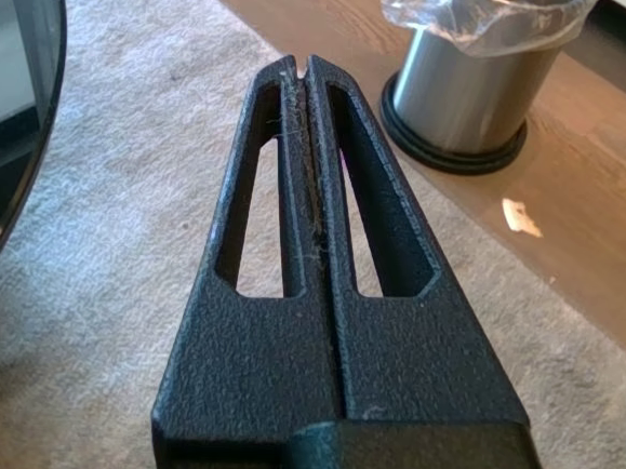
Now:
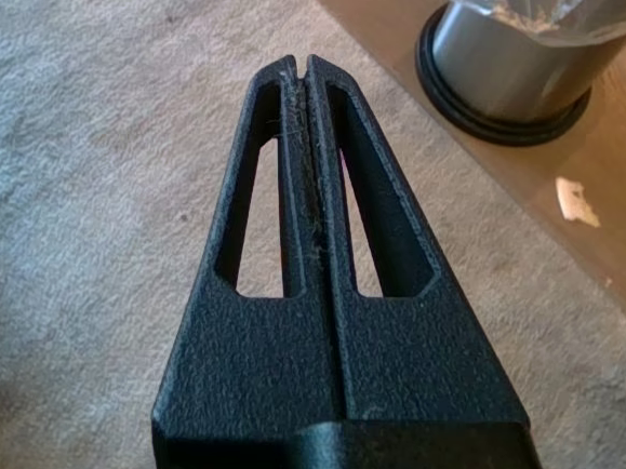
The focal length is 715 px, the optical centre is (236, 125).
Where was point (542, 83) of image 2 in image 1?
[480, 112]
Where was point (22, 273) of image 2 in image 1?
[45, 268]
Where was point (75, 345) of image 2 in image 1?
[90, 324]
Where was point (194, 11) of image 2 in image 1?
[193, 72]
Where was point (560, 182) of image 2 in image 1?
[506, 202]
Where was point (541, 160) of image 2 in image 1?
[489, 186]
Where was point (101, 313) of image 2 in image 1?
[113, 300]
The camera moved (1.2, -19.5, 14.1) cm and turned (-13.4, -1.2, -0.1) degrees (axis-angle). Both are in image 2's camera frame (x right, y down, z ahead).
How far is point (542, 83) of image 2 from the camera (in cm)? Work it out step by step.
Match in image 1: (480, 112)
Lens distortion: small
Without the rotation = (480, 112) rotated by (13.4, 1.2, 0.1) degrees = (505, -59)
Disparity in y = -59 − 83 = -142 px
Pixels from centre = -59 − 125 = -184 px
Depth = (focal length × move down − pixels from centre × move ahead) ÷ disparity = (715 × (-19.5) − (-184) × 14.1) ÷ (-142) = (-13942.5 − (-2594.4)) ÷ (-142) = -11348.1 ÷ (-142) = 79.9 cm
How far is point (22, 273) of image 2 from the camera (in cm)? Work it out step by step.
Match in image 1: (45, 268)
Lens distortion: small
Without the rotation = (45, 268) rotated by (13.4, 1.2, 0.1) degrees = (64, 98)
Disparity in y = 98 − 273 = -175 px
Pixels from centre = 98 − 125 = -27 px
Depth = (focal length × move down − pixels from centre × move ahead) ÷ disparity = (715 × (-19.5) − (-27) × 14.1) ÷ (-175) = (-13942.5 − (-380.7)) ÷ (-175) = -13561.8 ÷ (-175) = 77.5 cm
